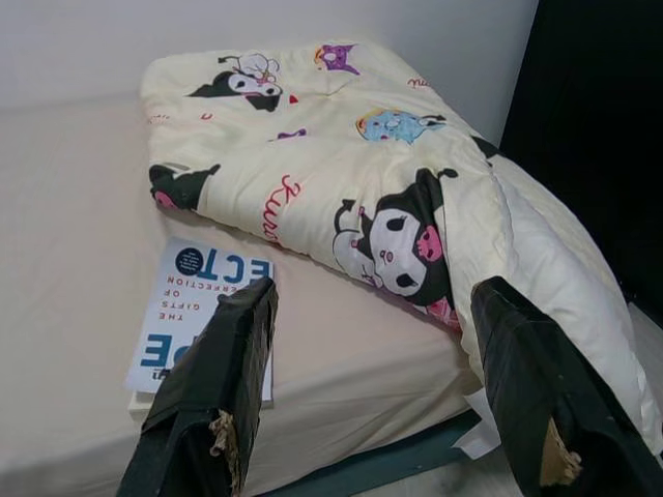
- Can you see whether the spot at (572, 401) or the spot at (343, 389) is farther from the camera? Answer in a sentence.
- Of the spot at (572, 401) and the spot at (343, 389), the one farther from the camera is the spot at (343, 389).
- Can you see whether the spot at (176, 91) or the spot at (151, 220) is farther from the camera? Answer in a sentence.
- Of the spot at (176, 91) and the spot at (151, 220), the one farther from the camera is the spot at (176, 91).
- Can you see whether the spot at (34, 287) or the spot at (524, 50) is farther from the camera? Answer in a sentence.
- Of the spot at (34, 287) and the spot at (524, 50), the one farther from the camera is the spot at (524, 50).
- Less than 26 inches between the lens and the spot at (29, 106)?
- no
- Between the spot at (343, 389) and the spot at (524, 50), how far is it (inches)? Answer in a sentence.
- As the crow flies, the spot at (524, 50) to the spot at (343, 389) is 45.4 inches.
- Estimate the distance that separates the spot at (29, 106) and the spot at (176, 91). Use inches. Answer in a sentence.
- Going straight from the spot at (29, 106) to the spot at (176, 91) covers 14.1 inches.
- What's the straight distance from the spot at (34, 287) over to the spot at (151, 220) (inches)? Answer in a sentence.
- A string stretched from the spot at (34, 287) to the spot at (151, 220) would measure 7.1 inches.
